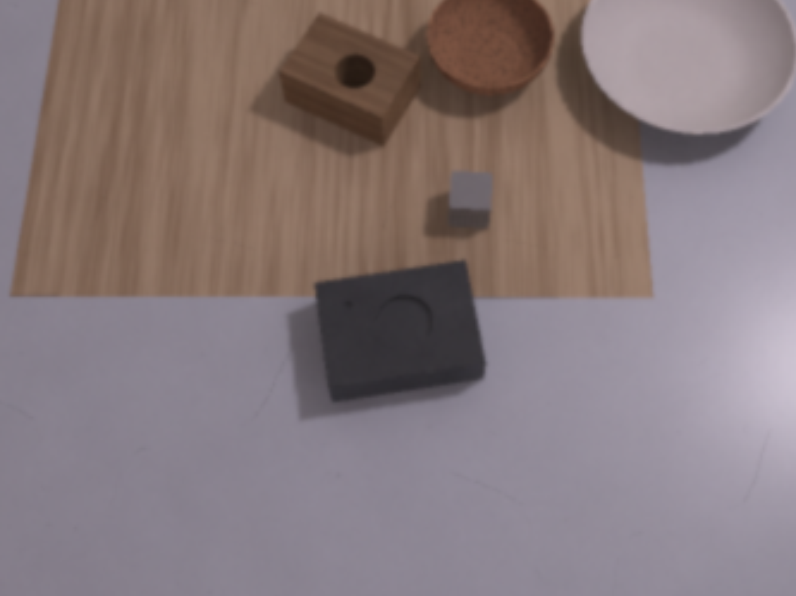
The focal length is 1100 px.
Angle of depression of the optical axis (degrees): 67
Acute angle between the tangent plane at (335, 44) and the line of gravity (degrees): 89
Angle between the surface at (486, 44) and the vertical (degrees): 90
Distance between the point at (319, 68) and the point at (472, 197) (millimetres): 145
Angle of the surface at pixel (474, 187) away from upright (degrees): 90
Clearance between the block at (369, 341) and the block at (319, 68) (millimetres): 112
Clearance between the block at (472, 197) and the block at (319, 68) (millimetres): 60
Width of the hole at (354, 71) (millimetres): 29
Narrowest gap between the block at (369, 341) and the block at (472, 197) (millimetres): 39
